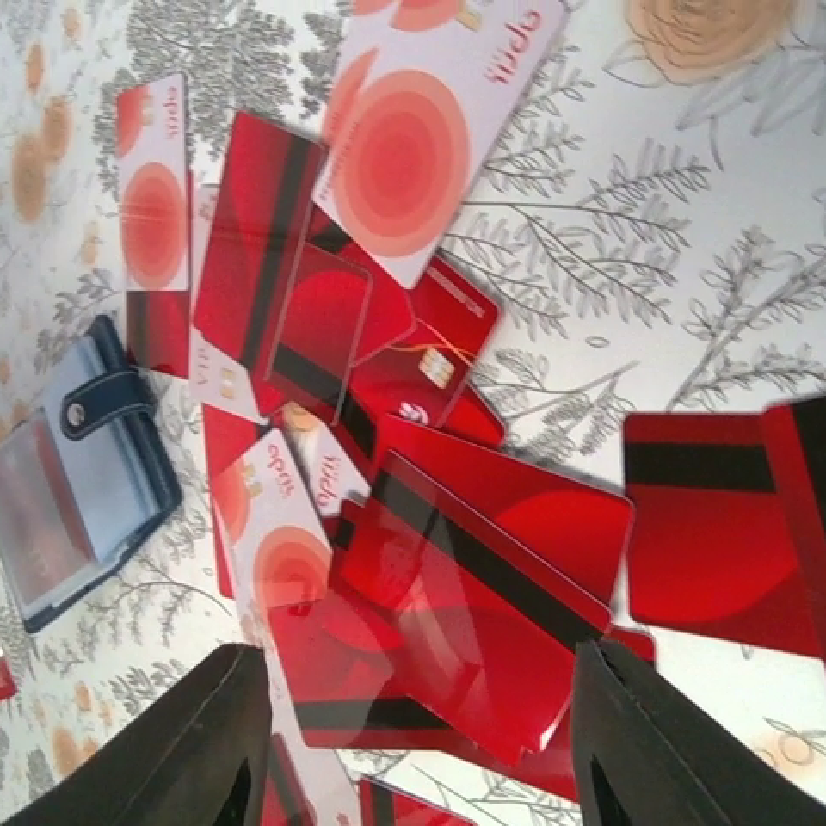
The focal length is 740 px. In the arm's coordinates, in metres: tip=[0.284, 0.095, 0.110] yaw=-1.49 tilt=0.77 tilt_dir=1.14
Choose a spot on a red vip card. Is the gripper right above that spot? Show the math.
Red vip card: pixel (718, 585)
Where the gripper would land: (720, 529)
Error right in the picture ≈ 0.000 m
Error up in the picture ≈ -0.014 m
Picture right, in the arm's axes = (cos(yaw), sin(yaw)) = (cos(-1.49), sin(-1.49)) = (0.081, -0.997)
Picture up, in the arm's axes = (-sin(yaw), cos(yaw)) = (0.997, 0.081)
Move = error right * picture right + error up * picture up = 0.000 * (0.081, -0.997) + (-0.014) * (0.997, 0.081) = (-0.014, -0.001) m
New position = tip + move = (0.284, 0.095) + (-0.014, -0.001) = (0.270, 0.094) m
Length of the move = sqrt((-0.014)^2 + (-0.001)^2) = 0.014 m
Lined up (within 0.02 m)? 0.014 < 0.02, so yes
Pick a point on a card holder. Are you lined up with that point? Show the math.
Card holder: pixel (80, 482)
Where the gripper would land: (720, 529)
Error right in the picture ≈ -0.308 m
Error up in the picture ≈ -0.022 m (as if seen from straight overhead; perspective puts the point's pixel above the landing spot)
Picture right, in the arm's axes = (cos(yaw), sin(yaw)) = (cos(-1.49), sin(-1.49)) = (0.081, -0.997)
Picture up, in the arm's axes = (-sin(yaw), cos(yaw)) = (0.997, 0.081)
Move = error right * picture right + error up * picture up = -0.308 * (0.081, -0.997) + (-0.022) * (0.997, 0.081) = (-0.047, 0.305) m
New position = tip + move = (0.284, 0.095) + (-0.047, 0.305) = (0.237, 0.400) m
Length of the move = sqrt((-0.047)^2 + 0.305^2) = 0.309 m
Lined up (within 0.02 m)? 0.309 >= 0.02, so no
